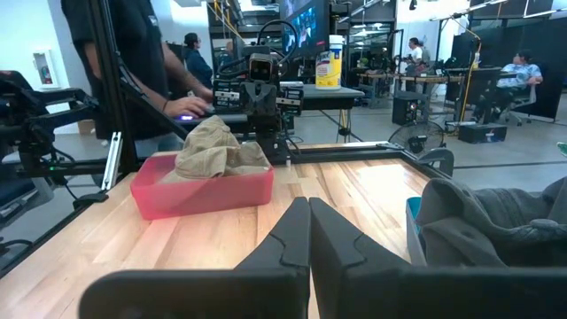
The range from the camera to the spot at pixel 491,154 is 3.64 meters.
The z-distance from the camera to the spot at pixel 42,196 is 1.54 meters.
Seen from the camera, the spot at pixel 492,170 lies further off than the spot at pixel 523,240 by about 2.89 meters.
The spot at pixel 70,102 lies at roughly 0.82 meters from the camera.
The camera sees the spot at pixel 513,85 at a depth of 4.23 meters.
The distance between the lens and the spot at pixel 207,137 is 0.58 meters.
